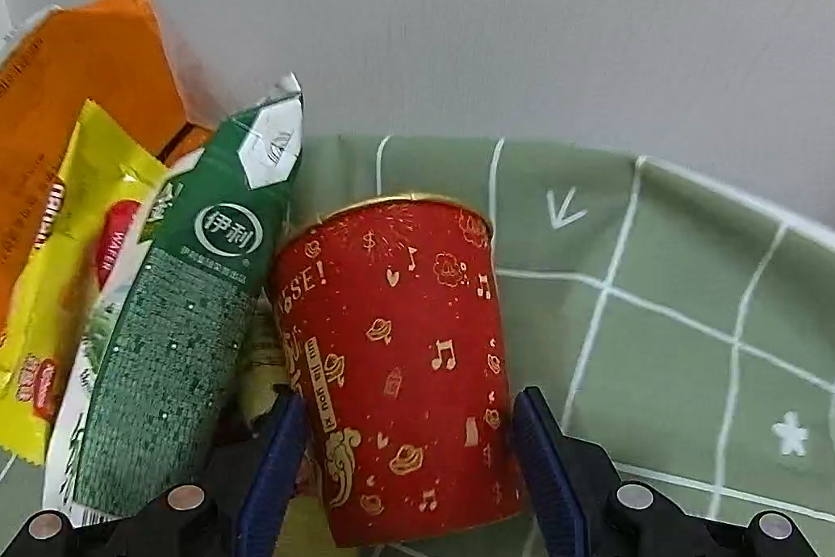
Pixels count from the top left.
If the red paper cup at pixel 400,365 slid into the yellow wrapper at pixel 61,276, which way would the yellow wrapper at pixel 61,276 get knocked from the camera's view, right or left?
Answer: left
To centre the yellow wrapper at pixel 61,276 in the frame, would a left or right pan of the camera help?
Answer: left
